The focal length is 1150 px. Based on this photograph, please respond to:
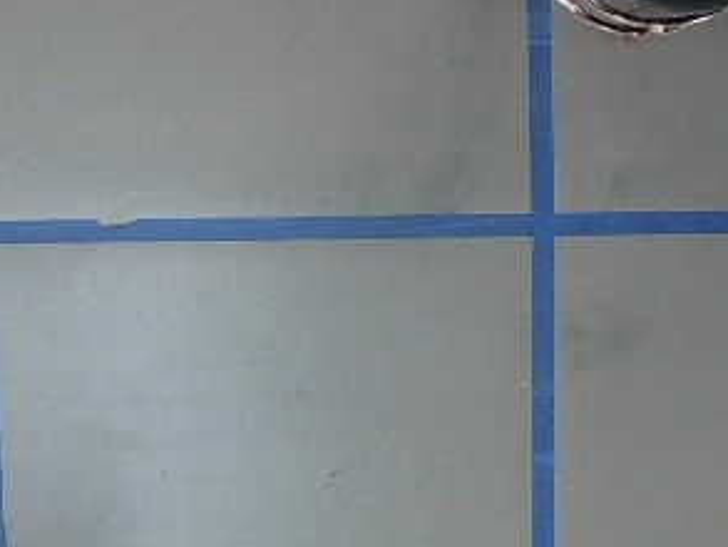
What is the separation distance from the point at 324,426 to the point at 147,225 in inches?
4.54

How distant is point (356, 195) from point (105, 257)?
4.40 inches

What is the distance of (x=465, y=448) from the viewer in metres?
0.506

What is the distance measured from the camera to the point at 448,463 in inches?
20.01

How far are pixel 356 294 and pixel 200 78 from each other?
0.112 meters

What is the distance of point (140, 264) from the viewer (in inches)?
20.21

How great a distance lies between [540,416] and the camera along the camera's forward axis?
49.9cm

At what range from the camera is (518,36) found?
476 millimetres

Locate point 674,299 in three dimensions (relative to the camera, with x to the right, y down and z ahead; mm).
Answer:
(133, 11, 484)

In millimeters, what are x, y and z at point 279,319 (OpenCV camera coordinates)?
(-36, 20, 509)

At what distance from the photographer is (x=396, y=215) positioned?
1.624 feet

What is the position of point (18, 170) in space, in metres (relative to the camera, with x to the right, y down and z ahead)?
(-0.145, -0.044, 0.514)

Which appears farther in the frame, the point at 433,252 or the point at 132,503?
the point at 132,503

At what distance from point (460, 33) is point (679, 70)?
0.093m

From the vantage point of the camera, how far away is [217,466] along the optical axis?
52.3 cm

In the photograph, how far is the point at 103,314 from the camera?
519mm

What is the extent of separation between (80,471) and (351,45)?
0.730 feet

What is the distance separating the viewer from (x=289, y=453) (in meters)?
0.517

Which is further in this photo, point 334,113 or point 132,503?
point 132,503

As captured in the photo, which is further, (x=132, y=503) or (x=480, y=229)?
(x=132, y=503)

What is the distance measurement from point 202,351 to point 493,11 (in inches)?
7.60
